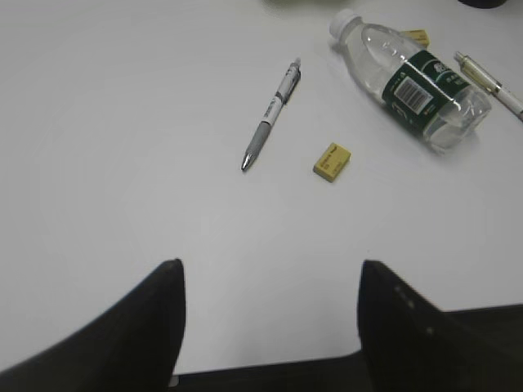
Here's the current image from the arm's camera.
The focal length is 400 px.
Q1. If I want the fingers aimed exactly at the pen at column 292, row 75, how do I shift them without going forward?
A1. Right 2.8 cm and up 2.5 cm.

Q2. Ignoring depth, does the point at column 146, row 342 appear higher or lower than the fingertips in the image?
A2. Lower.

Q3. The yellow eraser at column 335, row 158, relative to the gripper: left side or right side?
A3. Right.

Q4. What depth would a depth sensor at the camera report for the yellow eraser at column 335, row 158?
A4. 37.1 cm.

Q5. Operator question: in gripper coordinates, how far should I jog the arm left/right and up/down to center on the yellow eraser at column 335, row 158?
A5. Right 6.4 cm and down 4.2 cm.

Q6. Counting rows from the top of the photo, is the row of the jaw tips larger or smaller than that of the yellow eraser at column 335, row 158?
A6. Larger.

